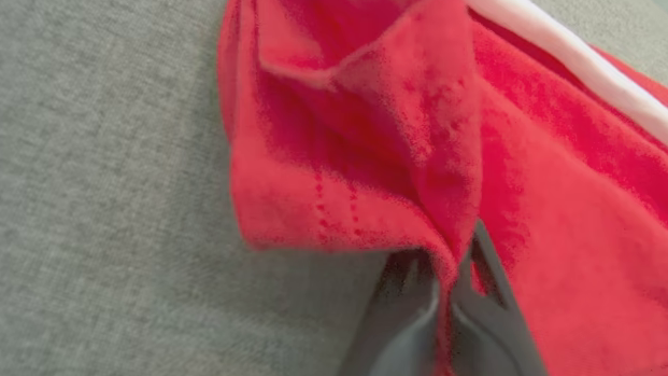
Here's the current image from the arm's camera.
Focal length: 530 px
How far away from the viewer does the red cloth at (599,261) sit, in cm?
Approximately 12 cm.
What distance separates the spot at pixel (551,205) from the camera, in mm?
Approximately 123 mm.
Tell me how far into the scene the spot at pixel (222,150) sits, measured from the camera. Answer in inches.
Approximately 5 in.
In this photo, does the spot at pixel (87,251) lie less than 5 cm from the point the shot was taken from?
No.
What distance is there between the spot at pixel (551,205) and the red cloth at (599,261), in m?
Approximately 0.02 m.
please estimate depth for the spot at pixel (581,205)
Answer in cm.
Approximately 13 cm.
